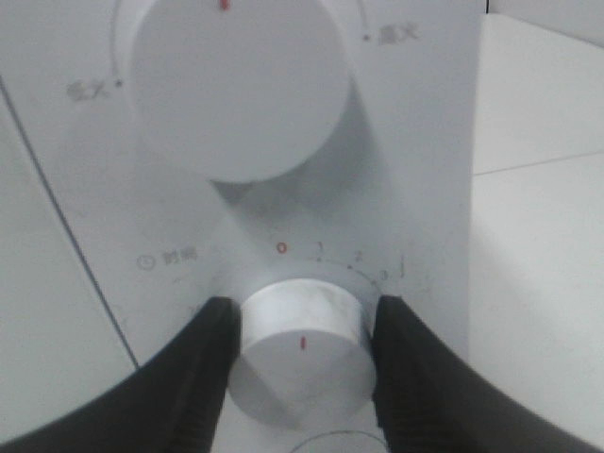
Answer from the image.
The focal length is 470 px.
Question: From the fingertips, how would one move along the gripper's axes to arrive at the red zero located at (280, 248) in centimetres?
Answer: Left: 0.5 cm, up: 2.4 cm, back: 0.1 cm

